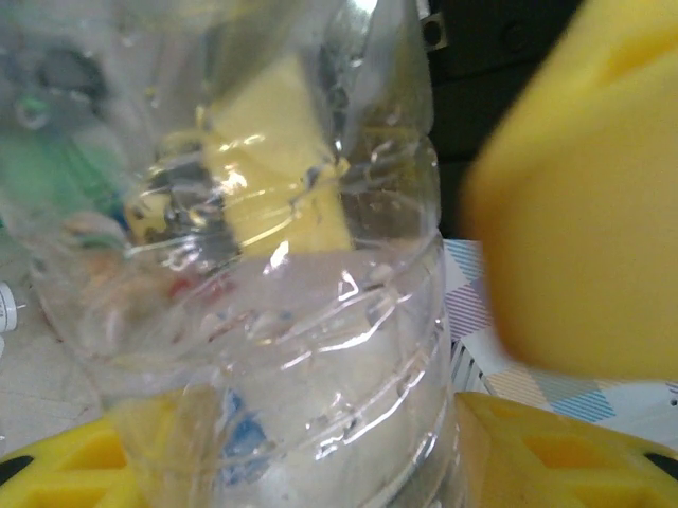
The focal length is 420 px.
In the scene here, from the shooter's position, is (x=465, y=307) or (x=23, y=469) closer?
(x=23, y=469)

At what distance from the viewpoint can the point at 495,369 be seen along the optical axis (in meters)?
0.760

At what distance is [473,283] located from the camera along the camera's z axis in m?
0.722

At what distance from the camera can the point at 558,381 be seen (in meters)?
0.709

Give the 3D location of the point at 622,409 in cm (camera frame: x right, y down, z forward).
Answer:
(47.4, 25.2, 67.3)

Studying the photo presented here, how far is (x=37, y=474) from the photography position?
58 millimetres

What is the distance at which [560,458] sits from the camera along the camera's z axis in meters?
0.071

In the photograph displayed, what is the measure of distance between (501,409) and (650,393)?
757mm

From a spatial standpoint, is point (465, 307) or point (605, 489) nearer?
point (605, 489)

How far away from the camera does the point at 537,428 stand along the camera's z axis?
0.233 feet

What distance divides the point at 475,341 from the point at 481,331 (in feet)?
0.078

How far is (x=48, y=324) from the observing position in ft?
0.982

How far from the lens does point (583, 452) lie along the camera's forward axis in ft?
0.221

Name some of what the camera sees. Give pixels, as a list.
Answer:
- bottle (275,319)

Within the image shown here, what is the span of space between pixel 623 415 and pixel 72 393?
2.571ft

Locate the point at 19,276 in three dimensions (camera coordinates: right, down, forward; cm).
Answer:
(-21.8, 1.5, 28.6)

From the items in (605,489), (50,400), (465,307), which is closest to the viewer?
(605,489)

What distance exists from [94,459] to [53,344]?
28.2 cm
